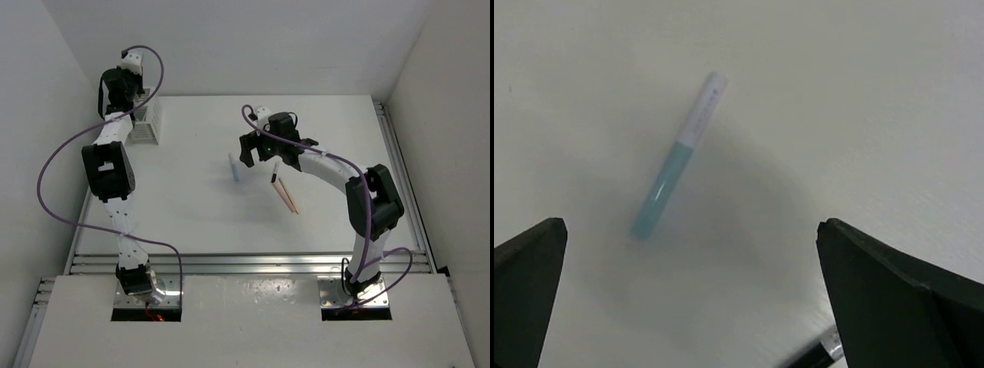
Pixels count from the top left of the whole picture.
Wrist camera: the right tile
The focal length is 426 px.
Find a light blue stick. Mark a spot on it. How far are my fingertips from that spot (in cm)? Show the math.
Where the fingertips would meet: pixel (690, 229), depth ≈ 14.9 cm
Light blue stick: pixel (678, 157), depth ≈ 29.0 cm
Forward = object depth − fingertip depth = 29.0 − 14.9 = 14.1 cm
Right of the fingertips ≈ -1.1 cm
Down from the fingertips ≈ -2.9 cm
Straight-line distance = √(forward² + right² + down²) = √(14.1² + (-1.1)² + (-2.9)²) = 14.4 cm
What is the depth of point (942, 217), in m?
0.26
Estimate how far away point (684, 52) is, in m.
0.30
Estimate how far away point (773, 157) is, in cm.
28.3
